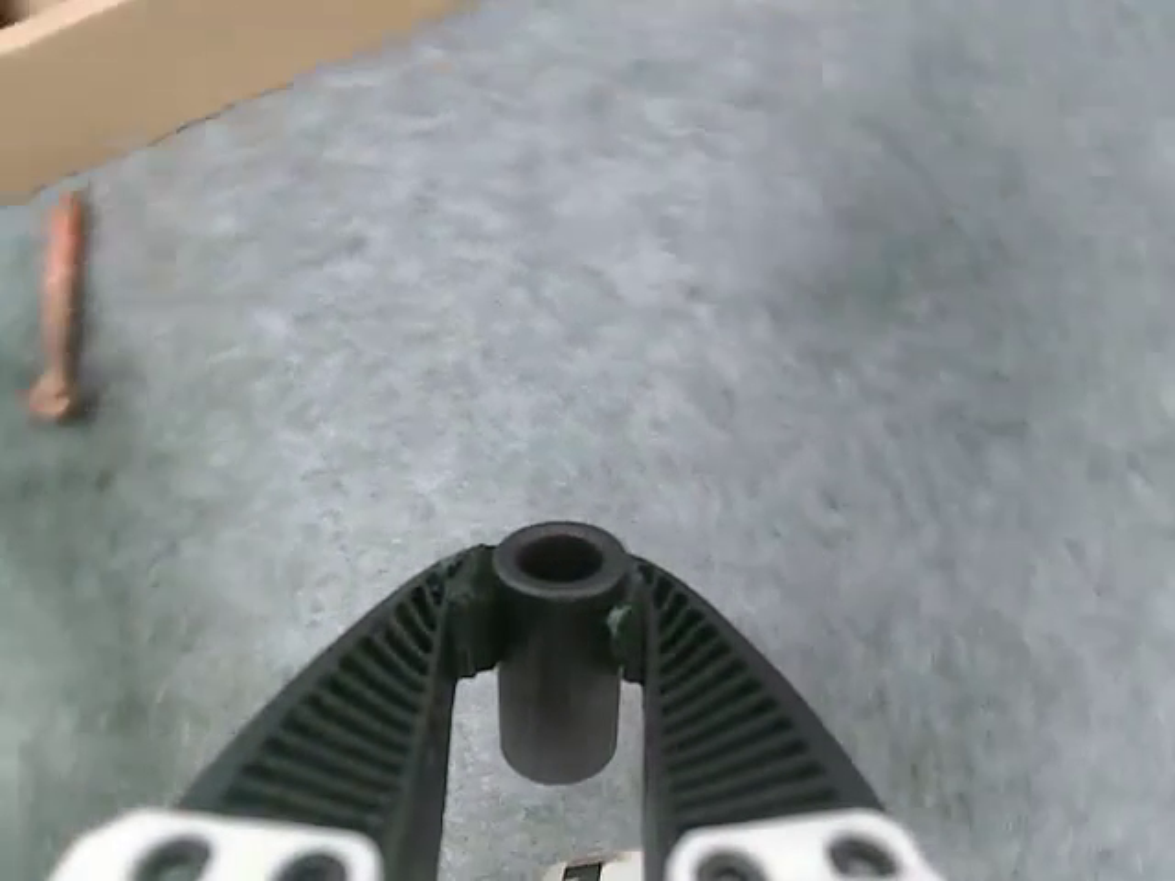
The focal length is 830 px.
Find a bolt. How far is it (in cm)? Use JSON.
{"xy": [61, 303], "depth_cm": 28.0}
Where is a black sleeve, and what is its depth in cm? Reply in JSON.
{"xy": [557, 694], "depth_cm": 12.8}
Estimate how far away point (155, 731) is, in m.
0.287
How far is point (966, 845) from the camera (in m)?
0.266
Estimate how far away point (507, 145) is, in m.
0.276
